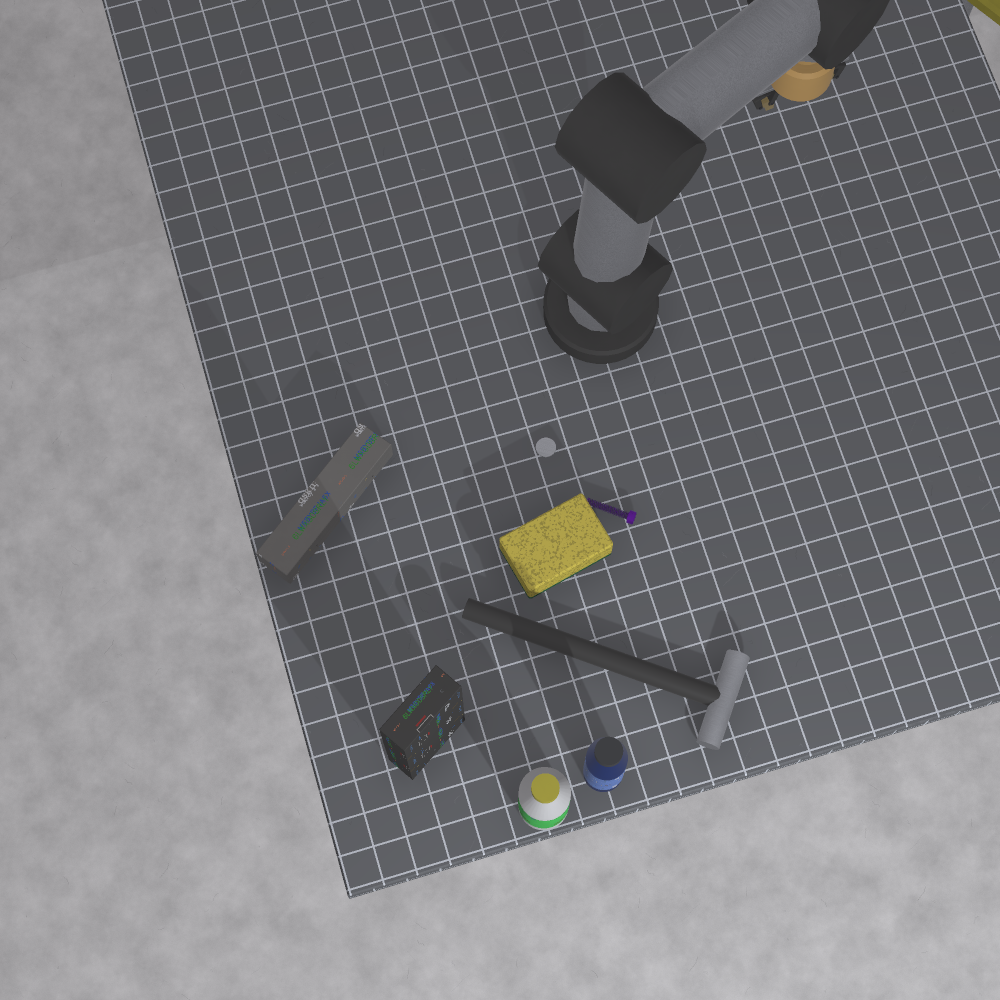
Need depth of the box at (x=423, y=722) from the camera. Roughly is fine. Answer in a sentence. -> From the lens, the box at (x=423, y=722) is about 2.1 metres away.
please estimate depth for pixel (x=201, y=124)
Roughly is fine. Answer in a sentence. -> Pixel (x=201, y=124) appears at a camera distance of 2.5 metres.
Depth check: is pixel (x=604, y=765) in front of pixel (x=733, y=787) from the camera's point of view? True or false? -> True
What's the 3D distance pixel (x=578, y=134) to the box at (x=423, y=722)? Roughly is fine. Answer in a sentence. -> The distance of pixel (x=578, y=134) from the box at (x=423, y=722) is about 0.6 metres.
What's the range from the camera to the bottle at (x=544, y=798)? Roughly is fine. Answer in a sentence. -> Seen from the camera, the bottle at (x=544, y=798) lies at a depth of 2.1 metres.
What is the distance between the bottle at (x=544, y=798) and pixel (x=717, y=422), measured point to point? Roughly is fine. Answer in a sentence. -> A straight line from the bottle at (x=544, y=798) to pixel (x=717, y=422) would be 0.5 metres long.
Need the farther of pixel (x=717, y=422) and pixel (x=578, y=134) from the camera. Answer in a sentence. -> In terms of distance to the camera, between pixel (x=717, y=422) and pixel (x=578, y=134) the larger belongs to pixel (x=717, y=422).
